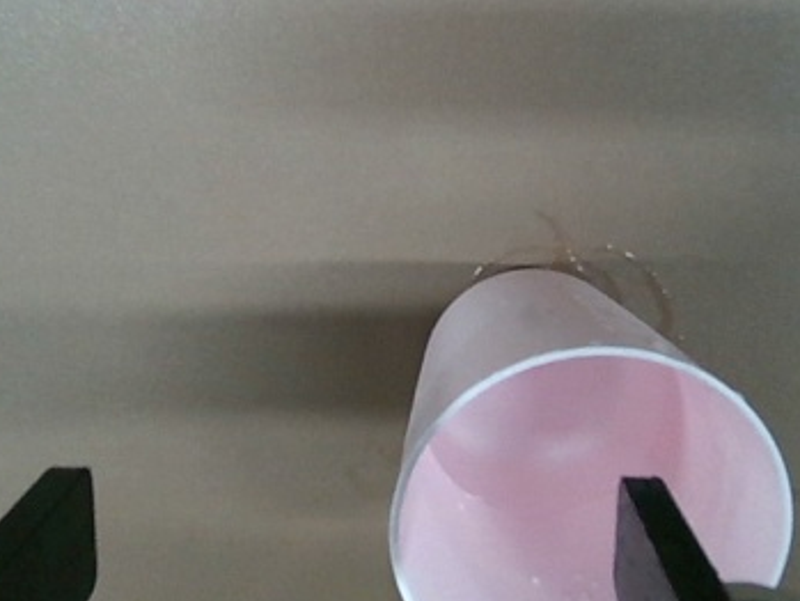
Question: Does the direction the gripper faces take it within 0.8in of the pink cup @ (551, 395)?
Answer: nope

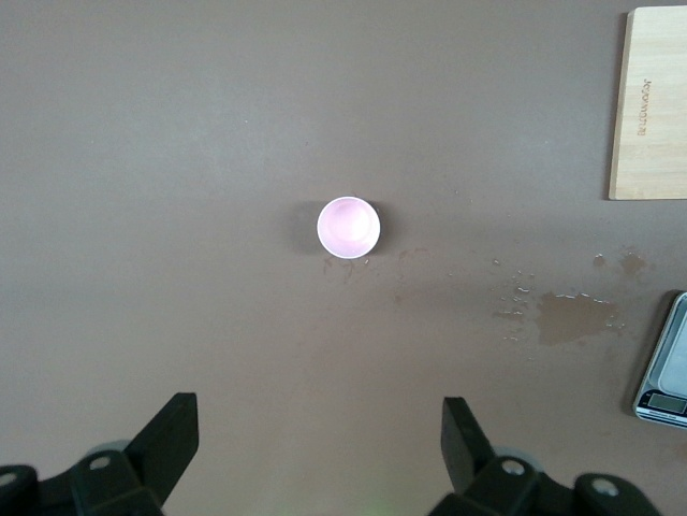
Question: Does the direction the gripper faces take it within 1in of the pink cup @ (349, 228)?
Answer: nope

